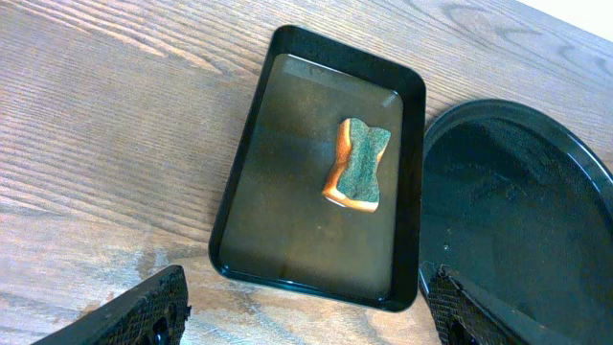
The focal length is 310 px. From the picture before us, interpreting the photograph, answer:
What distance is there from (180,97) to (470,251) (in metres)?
0.36

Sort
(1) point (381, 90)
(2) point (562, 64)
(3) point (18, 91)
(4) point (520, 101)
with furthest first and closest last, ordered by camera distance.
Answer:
(2) point (562, 64) > (4) point (520, 101) > (1) point (381, 90) > (3) point (18, 91)

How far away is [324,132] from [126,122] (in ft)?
0.65

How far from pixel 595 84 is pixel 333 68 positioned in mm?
492

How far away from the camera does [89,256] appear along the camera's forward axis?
0.25m

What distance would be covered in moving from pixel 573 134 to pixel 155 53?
0.56 metres

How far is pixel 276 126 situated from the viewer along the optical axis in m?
0.33

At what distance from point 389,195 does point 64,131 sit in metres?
0.32

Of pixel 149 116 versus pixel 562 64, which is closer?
pixel 149 116

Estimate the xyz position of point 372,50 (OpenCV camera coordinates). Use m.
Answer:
(0.084, -0.165, 0.415)

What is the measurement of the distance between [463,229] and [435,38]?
284mm

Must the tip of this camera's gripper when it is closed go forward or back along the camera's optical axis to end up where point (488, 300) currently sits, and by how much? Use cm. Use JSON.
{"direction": "back", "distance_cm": 2.5}

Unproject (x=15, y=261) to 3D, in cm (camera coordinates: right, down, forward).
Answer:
(-22.5, 6.7, 23.6)

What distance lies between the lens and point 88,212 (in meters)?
0.26

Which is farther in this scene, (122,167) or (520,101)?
(520,101)

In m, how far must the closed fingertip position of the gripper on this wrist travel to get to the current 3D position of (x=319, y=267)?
0.21

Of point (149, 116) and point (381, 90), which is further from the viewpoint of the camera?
point (381, 90)

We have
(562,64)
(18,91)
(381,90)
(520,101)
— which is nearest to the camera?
(18,91)

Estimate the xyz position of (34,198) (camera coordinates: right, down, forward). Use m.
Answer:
(-0.226, 0.021, 0.253)

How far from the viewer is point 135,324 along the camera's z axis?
0.07 meters

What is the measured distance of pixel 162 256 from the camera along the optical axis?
264 mm

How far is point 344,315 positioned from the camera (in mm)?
290

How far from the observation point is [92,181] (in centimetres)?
26.9

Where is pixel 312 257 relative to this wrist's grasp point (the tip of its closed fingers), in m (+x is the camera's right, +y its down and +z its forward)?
(0.004, 0.047, 0.203)

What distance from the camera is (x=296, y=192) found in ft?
1.04

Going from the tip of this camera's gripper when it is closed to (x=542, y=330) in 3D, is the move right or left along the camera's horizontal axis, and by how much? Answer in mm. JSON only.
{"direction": "right", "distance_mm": 46}

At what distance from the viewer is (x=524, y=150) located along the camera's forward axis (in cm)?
42.6
